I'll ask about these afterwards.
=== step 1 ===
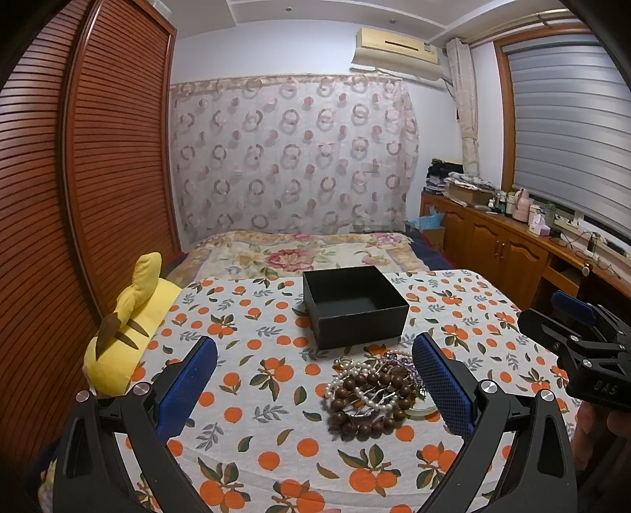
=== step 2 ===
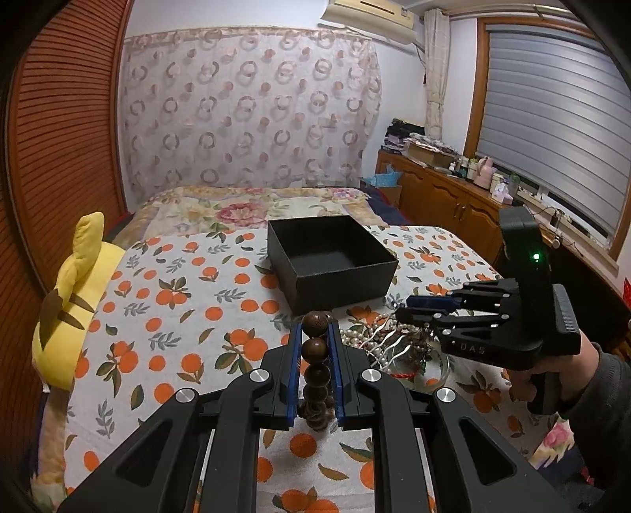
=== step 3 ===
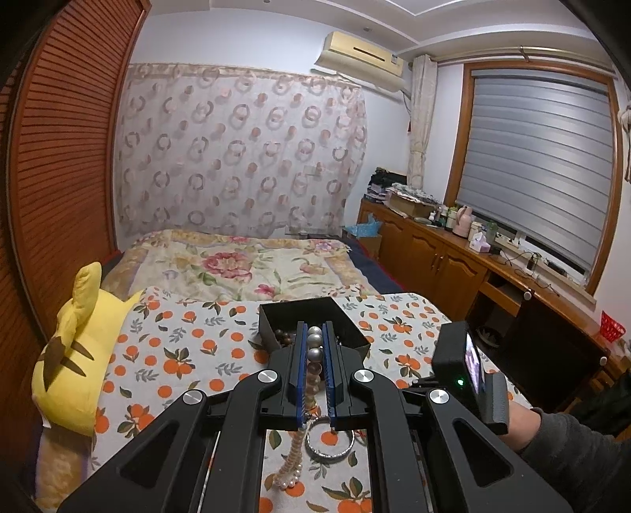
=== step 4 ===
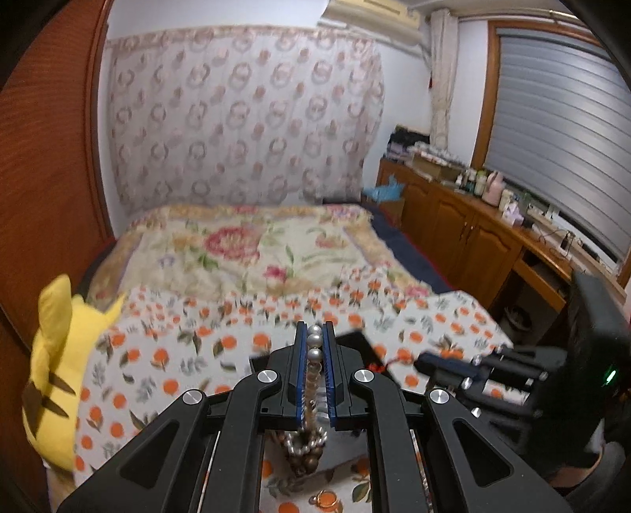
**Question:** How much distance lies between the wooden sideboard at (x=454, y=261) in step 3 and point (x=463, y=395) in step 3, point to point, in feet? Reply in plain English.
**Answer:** That's roughly 5.0 feet.

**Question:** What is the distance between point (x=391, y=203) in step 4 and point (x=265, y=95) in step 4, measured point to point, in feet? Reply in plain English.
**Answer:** I get 4.3 feet.

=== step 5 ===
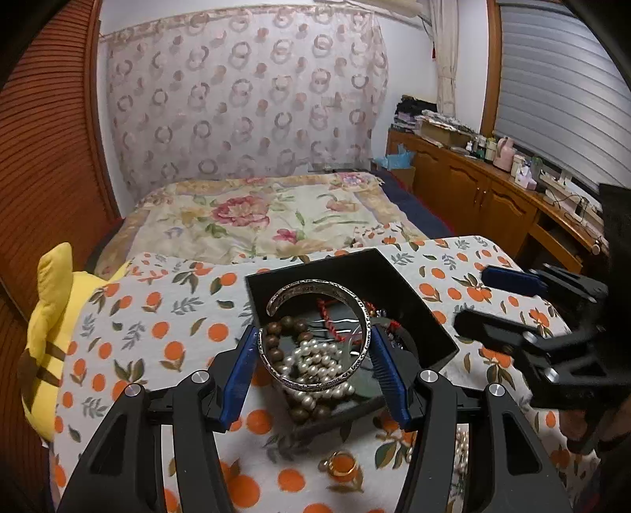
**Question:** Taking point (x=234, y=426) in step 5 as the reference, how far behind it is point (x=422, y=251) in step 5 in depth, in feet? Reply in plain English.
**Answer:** by 0.6 feet

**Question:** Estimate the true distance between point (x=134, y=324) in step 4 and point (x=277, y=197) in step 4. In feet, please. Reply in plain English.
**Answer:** Straight line: 5.9 feet.

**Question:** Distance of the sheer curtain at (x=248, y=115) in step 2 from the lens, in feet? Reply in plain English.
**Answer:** Estimated at 5.4 feet.

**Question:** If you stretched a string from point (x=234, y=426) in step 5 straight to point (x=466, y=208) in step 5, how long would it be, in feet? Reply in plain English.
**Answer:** About 5.4 feet.

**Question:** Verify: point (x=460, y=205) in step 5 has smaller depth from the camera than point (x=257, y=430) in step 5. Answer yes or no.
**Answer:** No.

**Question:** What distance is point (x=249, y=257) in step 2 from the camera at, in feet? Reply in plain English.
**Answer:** 1.1 feet, roughly.

